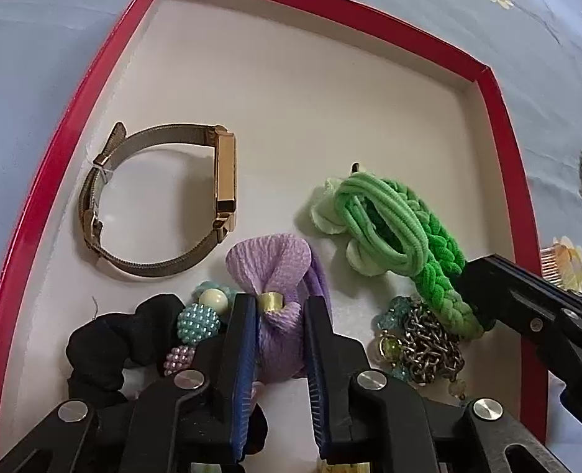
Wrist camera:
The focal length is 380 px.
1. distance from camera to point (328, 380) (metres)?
0.084 meters
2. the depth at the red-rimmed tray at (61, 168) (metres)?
0.116 meters
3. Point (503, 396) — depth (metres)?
0.153 meters
